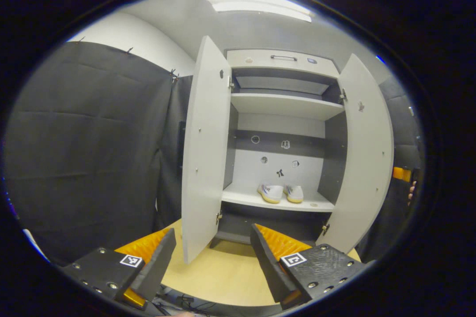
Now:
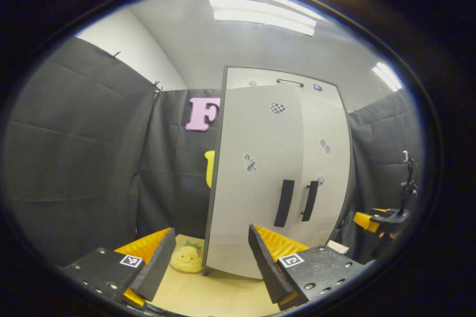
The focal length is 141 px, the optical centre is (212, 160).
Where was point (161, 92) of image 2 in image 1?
[178, 78]
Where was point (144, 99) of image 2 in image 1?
[163, 85]
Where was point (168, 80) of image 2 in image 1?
[184, 67]
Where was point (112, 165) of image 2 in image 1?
[135, 142]
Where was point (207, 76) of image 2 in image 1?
hidden
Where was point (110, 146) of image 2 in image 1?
[133, 126]
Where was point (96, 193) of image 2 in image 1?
[119, 167]
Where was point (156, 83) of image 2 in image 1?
[172, 71]
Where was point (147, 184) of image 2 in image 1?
[168, 159]
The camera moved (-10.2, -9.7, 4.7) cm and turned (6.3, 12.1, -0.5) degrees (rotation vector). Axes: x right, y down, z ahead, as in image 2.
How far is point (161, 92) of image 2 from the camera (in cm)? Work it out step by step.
Match in image 1: (178, 78)
Lens distortion: too large to triangulate
Depth ≈ 116.3 cm
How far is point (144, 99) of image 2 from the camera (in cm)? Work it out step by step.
Match in image 1: (163, 85)
Lens distortion: too large to triangulate
Depth ≈ 104.0 cm
